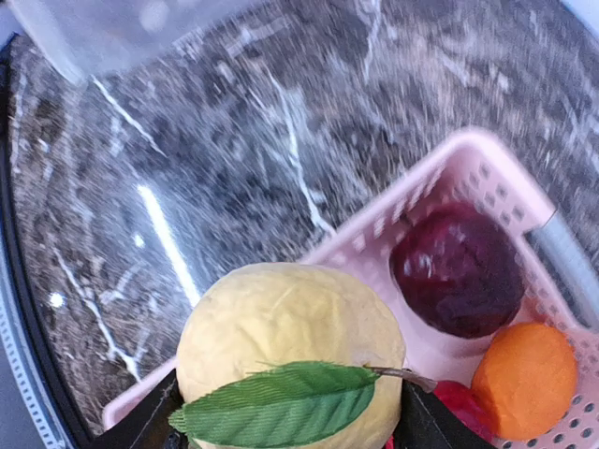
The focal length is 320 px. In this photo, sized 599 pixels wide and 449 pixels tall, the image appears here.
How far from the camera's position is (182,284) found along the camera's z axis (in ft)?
0.83

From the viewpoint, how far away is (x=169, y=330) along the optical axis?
0.823 ft

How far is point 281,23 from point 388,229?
219mm

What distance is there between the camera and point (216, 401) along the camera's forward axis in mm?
62

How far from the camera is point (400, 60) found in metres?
0.24

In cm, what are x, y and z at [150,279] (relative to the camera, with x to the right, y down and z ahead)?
(-12.4, 4.8, 26.1)

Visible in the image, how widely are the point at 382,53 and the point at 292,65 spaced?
0.08m

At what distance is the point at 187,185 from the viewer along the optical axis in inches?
10.43

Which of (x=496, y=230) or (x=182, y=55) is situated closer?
(x=496, y=230)

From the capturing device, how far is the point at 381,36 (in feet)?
0.81

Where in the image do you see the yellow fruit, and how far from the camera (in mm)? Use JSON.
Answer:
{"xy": [291, 319], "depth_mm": 71}

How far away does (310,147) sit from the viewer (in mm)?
246

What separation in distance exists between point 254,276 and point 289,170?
171 millimetres

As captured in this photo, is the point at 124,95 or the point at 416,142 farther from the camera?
the point at 124,95

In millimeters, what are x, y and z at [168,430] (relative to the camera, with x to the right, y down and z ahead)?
(-37, 62, 78)

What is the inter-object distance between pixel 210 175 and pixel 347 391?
0.23 m

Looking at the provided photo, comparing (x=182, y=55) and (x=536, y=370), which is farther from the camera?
(x=182, y=55)

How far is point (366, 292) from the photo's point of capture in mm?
90
